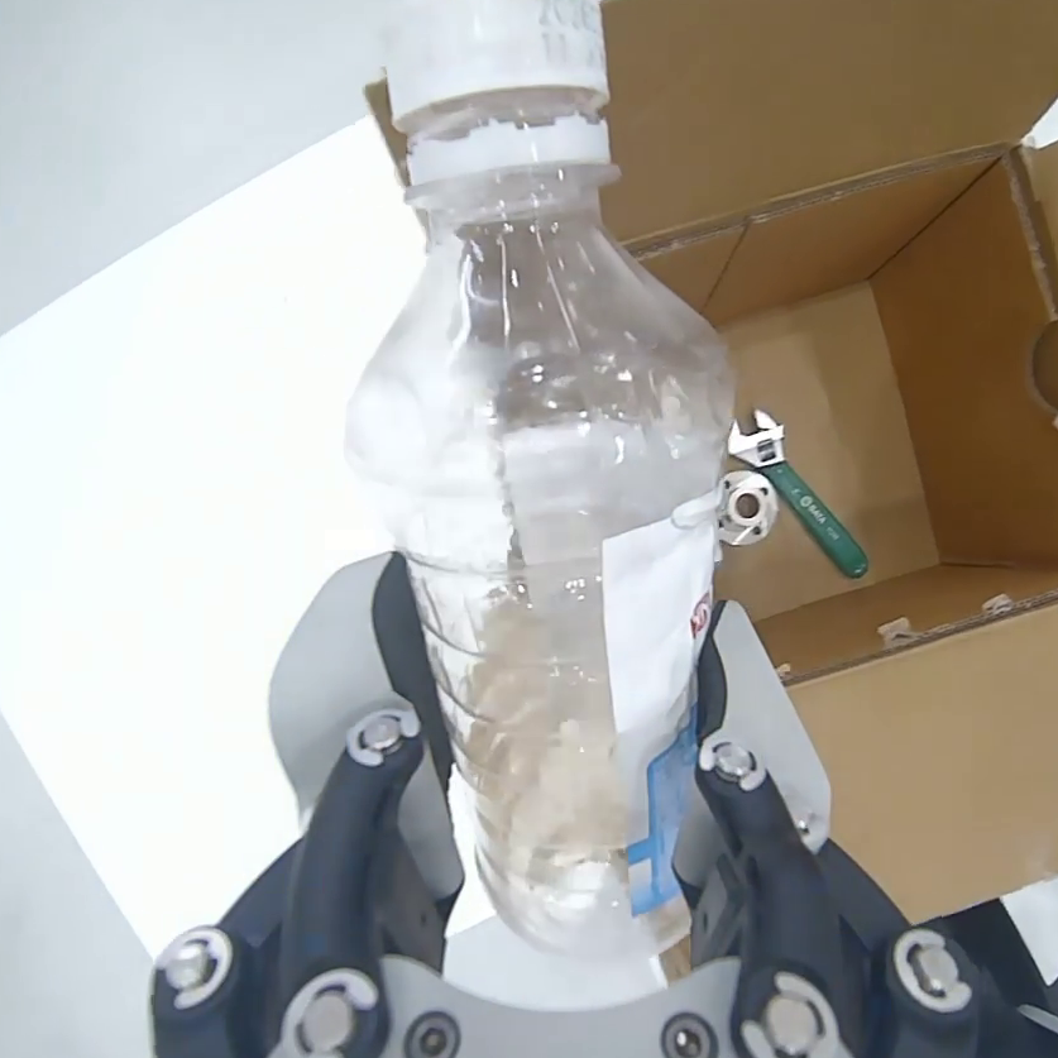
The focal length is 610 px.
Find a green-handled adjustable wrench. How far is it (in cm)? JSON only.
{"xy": [759, 445], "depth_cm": 42.2}
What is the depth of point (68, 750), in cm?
47.8
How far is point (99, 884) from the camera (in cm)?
107.6
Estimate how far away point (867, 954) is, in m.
0.076
